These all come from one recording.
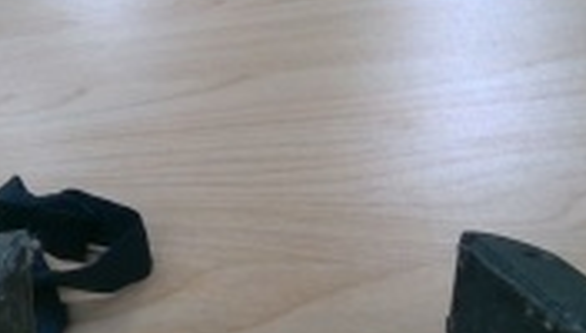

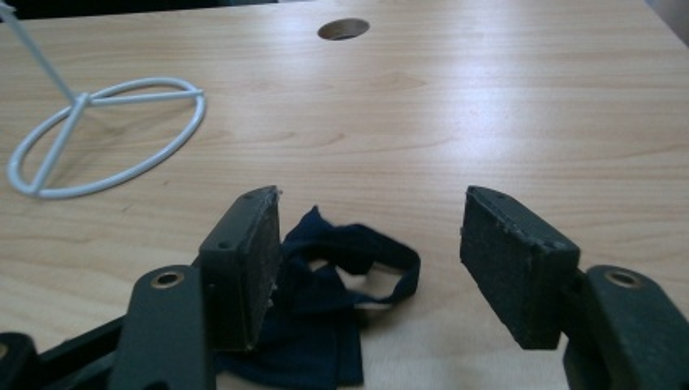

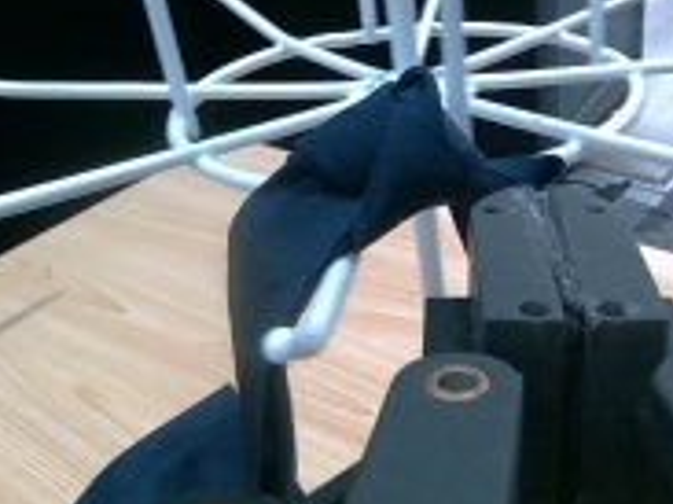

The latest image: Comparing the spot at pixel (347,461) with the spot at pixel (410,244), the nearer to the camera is the spot at pixel (347,461).
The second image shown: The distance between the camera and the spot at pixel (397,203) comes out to seven inches.
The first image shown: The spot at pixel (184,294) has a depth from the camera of eight inches.
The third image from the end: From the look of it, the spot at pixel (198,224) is nine inches from the camera.
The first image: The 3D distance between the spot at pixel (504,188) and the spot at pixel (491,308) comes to five inches.
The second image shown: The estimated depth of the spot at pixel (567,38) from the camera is ten inches.
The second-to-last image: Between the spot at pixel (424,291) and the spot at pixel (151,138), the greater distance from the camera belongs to the spot at pixel (151,138).
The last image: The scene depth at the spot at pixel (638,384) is three inches.
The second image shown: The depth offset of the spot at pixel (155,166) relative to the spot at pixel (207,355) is seven inches.
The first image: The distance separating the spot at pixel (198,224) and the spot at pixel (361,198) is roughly two inches.
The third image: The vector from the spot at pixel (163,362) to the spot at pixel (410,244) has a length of six inches.
